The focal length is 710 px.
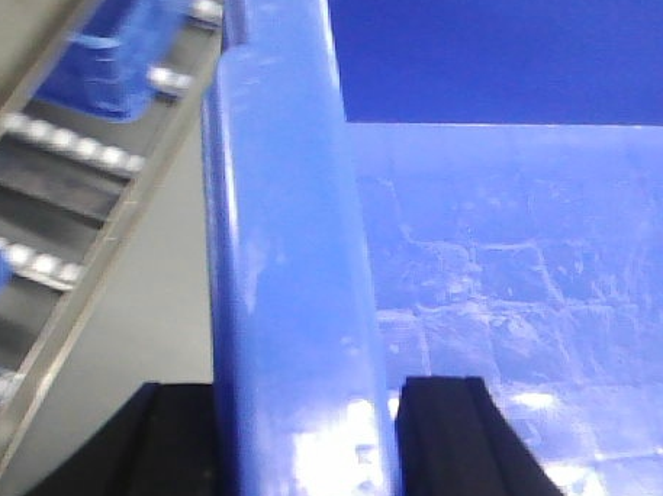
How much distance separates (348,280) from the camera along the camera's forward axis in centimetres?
9.7

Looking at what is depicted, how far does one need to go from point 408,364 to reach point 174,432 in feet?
0.644

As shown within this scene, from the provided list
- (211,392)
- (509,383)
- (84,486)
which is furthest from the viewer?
(509,383)

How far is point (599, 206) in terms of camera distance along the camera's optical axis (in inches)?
12.91

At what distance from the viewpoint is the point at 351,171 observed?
0.353ft

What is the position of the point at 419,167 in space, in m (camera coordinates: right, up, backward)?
(0.039, 0.035, -0.318)

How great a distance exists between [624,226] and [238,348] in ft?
0.903

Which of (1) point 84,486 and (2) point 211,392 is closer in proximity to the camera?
(1) point 84,486

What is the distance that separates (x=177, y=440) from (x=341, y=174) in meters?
0.044

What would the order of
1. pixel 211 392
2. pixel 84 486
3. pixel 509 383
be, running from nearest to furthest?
pixel 84 486 → pixel 211 392 → pixel 509 383

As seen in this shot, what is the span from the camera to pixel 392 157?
319mm

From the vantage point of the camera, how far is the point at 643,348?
0.304 metres

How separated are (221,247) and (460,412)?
0.039 meters

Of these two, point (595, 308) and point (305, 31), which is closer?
point (305, 31)

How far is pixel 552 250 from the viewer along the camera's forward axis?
0.311 metres

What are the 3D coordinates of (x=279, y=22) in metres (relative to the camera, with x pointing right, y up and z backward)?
(-0.008, 0.034, -0.106)

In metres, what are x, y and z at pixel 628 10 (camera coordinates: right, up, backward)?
(0.113, 0.090, -0.277)

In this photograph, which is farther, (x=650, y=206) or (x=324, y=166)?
(x=650, y=206)

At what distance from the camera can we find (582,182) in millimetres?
330

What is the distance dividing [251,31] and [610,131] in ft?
0.929

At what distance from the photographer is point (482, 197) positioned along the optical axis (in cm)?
31.3

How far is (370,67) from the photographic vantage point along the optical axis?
0.967ft
